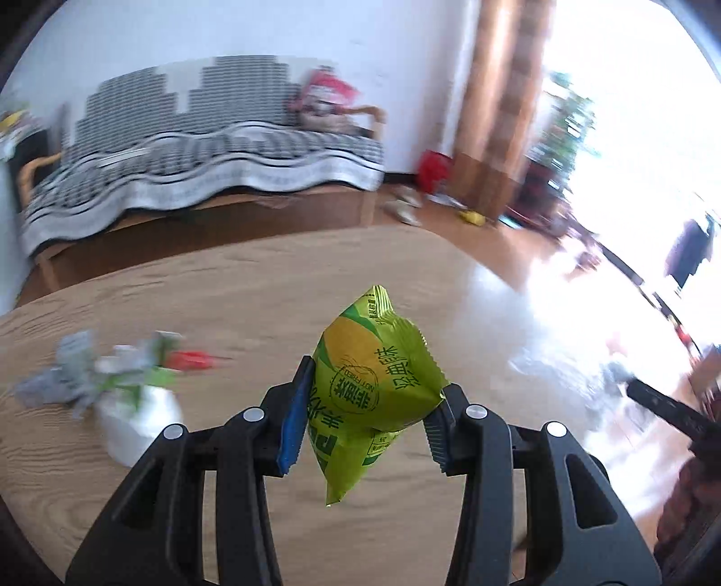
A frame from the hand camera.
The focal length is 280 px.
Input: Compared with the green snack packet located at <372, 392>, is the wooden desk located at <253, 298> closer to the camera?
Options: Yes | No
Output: No
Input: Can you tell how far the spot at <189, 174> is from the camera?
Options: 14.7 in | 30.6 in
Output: 30.6 in
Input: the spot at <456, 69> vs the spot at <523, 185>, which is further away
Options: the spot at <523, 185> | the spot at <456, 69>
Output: the spot at <523, 185>
